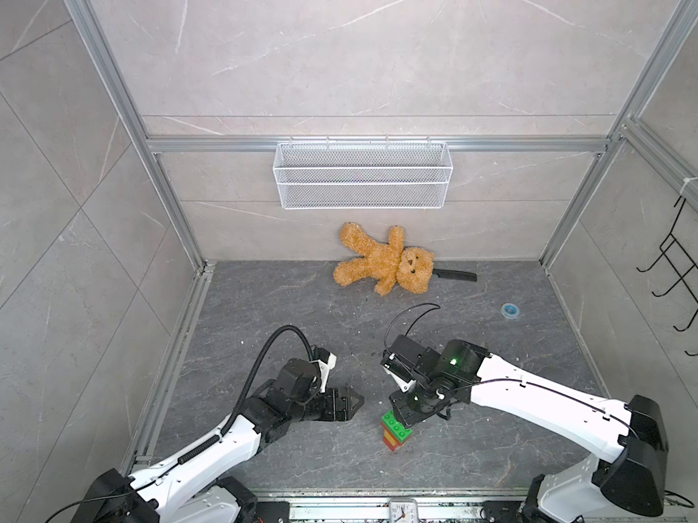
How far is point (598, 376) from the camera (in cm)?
102.7
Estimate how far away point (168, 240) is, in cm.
108.1
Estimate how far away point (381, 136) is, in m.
0.929
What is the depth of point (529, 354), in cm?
101.7
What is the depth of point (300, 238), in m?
1.186
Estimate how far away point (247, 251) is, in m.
1.246
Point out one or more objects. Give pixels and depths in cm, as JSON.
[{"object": "black comb", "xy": [470, 276], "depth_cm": 119.9}, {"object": "white wire mesh basket", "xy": [426, 177], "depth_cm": 90.7}, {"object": "brown teddy bear", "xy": [392, 265], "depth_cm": 113.6}, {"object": "small white desk clock", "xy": [404, 517], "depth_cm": 74.5}, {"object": "blue tape roll", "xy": [509, 310], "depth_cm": 110.1}]
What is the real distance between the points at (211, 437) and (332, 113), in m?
0.758
